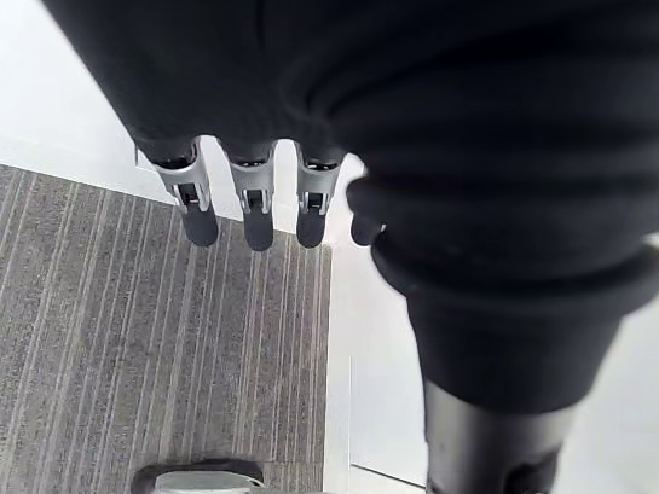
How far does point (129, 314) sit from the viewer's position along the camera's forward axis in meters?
0.51

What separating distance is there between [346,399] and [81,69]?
1.781 feet

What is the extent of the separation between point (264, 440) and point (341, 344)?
0.19 m

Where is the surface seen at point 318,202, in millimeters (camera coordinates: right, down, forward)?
(-5, -21, 170)

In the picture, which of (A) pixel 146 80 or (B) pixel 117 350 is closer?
(A) pixel 146 80

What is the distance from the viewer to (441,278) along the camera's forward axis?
6.1 cm

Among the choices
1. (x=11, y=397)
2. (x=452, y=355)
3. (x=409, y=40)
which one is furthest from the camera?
(x=11, y=397)

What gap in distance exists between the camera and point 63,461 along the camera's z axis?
0.44m

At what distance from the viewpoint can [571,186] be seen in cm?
4.7

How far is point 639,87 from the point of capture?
0.04 meters

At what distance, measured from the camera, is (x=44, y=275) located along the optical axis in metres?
0.48

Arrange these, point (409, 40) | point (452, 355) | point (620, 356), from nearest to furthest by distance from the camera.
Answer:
point (409, 40) → point (452, 355) → point (620, 356)

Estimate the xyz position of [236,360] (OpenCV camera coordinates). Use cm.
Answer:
(-14.2, 17.4, 54.9)

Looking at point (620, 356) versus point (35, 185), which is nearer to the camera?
point (620, 356)

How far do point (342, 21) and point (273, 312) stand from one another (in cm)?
57.4

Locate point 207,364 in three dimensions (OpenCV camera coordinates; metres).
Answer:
(-0.180, 0.174, 0.530)

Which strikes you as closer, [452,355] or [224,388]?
[452,355]

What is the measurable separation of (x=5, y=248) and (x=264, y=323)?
0.36 m

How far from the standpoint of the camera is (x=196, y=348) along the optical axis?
53.0 cm

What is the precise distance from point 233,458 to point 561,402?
0.55m

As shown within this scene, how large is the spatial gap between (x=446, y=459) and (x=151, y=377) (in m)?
0.52

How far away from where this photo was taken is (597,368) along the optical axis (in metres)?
0.08

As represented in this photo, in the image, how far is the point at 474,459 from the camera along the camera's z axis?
0.07 m
